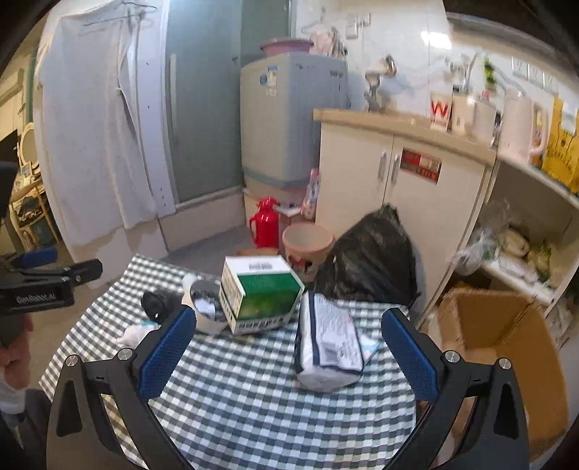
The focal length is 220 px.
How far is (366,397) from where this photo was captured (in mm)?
217

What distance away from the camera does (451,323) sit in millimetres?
200

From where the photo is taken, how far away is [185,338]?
0.093 metres

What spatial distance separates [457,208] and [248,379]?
71.6 centimetres

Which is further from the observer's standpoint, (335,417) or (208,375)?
(208,375)

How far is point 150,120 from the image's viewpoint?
33.72 inches

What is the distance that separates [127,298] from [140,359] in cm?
38.5

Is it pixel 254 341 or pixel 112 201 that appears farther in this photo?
pixel 112 201

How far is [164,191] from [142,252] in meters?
0.390

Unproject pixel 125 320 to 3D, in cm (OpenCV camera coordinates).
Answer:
(-28.8, 13.6, 29.7)

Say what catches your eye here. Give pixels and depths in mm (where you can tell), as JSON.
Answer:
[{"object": "brown cardboard box", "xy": [507, 343]}, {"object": "soft white packet", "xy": [331, 347], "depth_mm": 235}, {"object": "green-and-white carton", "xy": [261, 298], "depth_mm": 262}]

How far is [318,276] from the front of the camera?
890 millimetres

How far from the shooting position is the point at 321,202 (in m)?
1.050

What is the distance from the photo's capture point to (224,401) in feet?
0.707

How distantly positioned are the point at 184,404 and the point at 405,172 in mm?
827

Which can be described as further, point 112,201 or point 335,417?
point 112,201

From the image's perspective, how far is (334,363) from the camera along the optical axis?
0.218 meters

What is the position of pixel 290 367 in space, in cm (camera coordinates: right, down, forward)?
(0.1, 16.5, 26.5)
